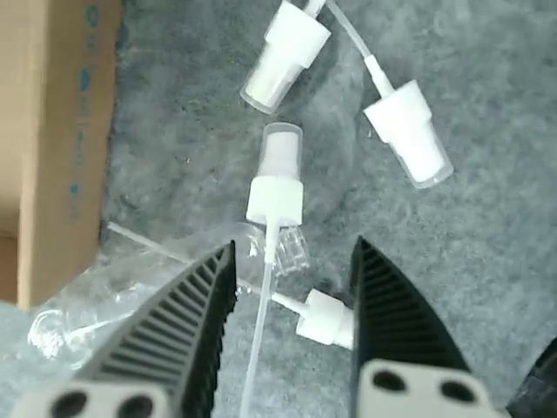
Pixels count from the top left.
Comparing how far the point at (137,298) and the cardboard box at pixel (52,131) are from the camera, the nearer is the cardboard box at pixel (52,131).
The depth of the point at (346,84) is 17 cm.
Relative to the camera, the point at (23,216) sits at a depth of 14 cm.
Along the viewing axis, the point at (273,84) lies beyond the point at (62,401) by 9 cm.
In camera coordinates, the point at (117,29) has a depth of 17 cm.
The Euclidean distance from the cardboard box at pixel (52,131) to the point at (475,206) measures 18 cm.
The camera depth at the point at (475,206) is 18 cm.
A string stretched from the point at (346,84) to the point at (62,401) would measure 15 cm.
